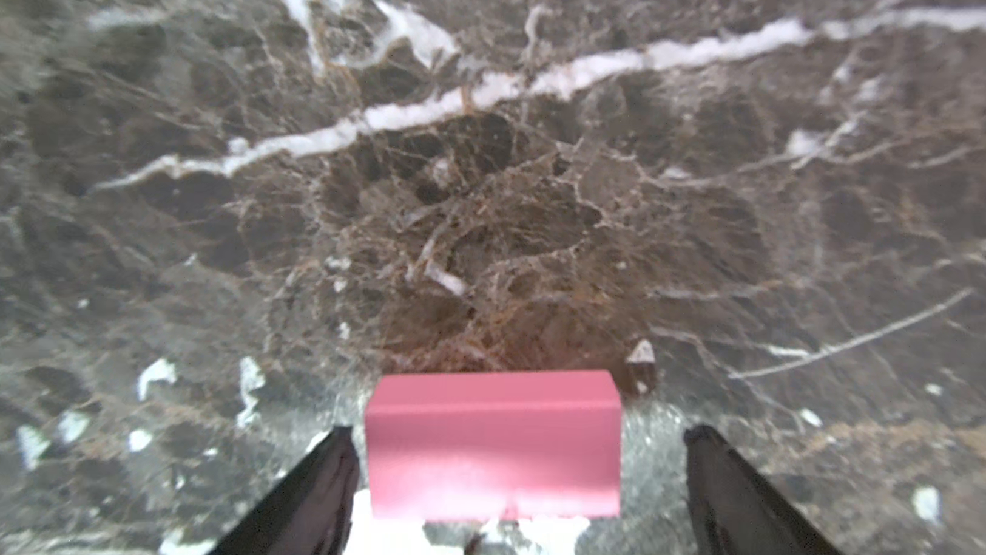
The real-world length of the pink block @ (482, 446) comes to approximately 6 centimeters.
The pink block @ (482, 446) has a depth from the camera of 10 centimeters.
